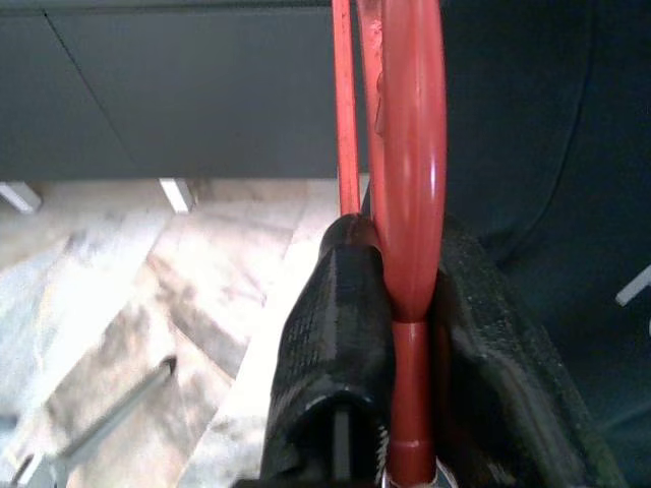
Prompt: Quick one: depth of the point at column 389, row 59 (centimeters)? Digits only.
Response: 6.1

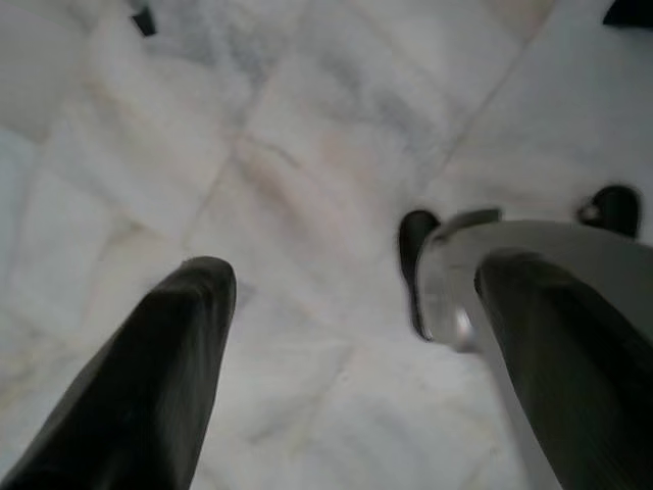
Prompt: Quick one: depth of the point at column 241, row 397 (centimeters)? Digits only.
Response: 67.0

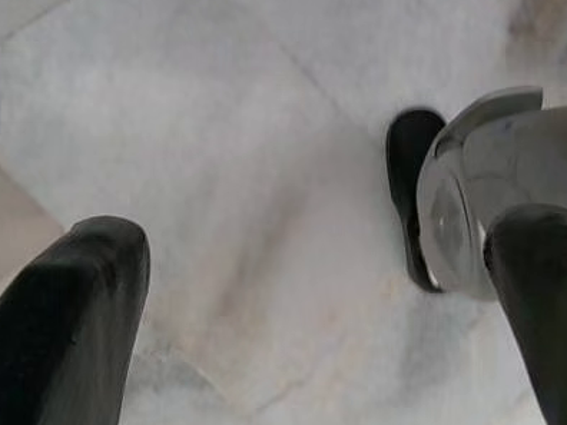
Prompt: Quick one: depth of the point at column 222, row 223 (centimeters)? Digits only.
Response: 62.9

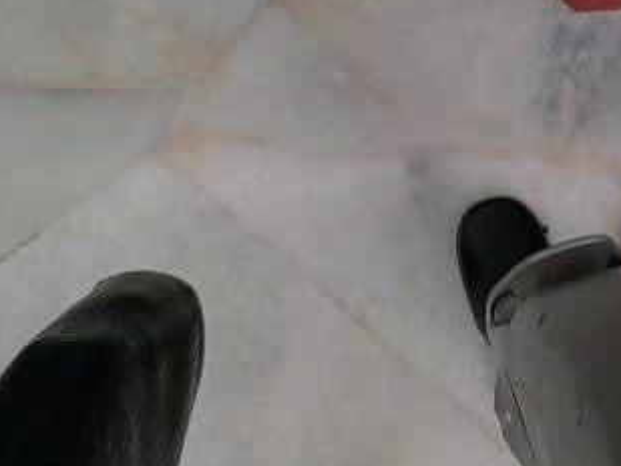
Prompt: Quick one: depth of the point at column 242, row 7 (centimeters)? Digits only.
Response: 64.0

